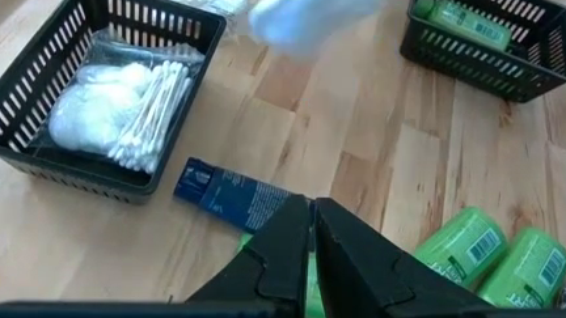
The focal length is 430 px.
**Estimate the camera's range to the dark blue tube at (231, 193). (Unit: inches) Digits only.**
10.9

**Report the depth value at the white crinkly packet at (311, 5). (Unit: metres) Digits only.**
0.267

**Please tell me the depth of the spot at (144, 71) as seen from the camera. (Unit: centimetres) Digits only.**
30.6

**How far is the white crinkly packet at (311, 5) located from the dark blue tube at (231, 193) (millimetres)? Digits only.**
131

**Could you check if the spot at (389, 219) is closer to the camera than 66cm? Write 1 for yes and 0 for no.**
1

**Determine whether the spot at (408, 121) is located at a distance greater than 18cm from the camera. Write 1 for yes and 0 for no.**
1

